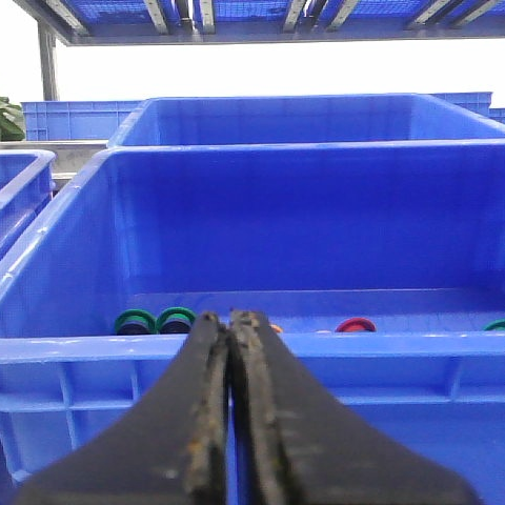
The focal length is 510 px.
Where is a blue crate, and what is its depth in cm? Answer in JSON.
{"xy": [360, 118], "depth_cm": 80.9}
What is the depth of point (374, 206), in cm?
51.4
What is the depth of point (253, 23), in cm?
206.6
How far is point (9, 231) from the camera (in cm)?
37.4
